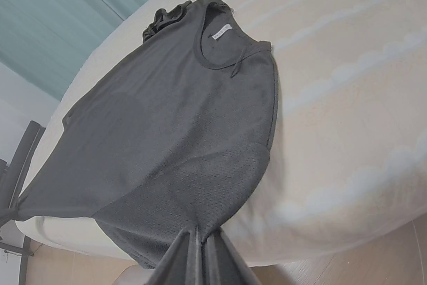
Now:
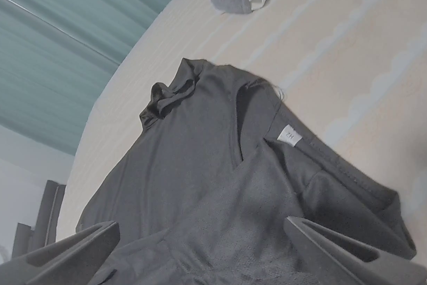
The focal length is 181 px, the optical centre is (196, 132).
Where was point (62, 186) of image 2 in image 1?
[43, 127]
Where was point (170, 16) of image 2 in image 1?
out of view
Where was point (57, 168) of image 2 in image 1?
[42, 110]
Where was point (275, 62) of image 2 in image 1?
[238, 19]
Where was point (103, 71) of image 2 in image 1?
[108, 23]
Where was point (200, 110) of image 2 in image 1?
[176, 48]
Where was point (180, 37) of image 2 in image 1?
out of view
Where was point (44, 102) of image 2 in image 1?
[43, 43]
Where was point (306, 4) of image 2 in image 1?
out of view
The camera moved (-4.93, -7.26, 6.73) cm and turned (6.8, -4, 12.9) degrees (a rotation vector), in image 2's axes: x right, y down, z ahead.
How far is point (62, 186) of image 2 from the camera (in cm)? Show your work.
Match in image 1: (43, 127)
Lens distortion: too large to triangulate
Depth ≈ 198.3 cm
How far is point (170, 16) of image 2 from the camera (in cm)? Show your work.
Match in image 1: out of view, so can't triangulate
Depth ≈ 75.6 cm
